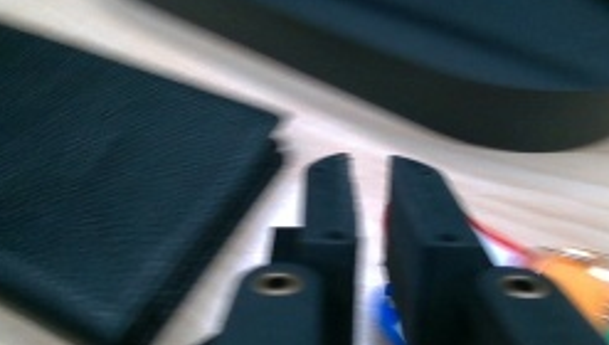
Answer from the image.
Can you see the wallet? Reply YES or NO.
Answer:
YES
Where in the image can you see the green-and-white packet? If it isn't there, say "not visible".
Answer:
not visible
